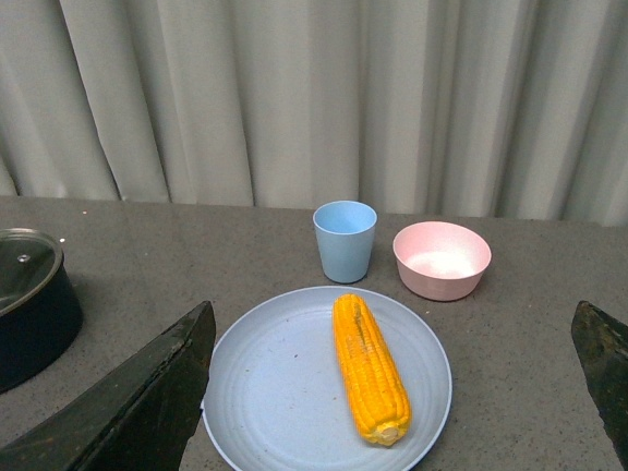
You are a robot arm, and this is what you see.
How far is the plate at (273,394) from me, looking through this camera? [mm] Maybe 406 millimeters.
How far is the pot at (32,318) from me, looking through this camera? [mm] Maybe 407 millimeters.
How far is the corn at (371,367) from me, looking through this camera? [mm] Maybe 373 millimeters.
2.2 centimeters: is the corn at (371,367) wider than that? yep
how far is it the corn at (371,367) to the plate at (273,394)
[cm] About 10.3 centimeters apart.
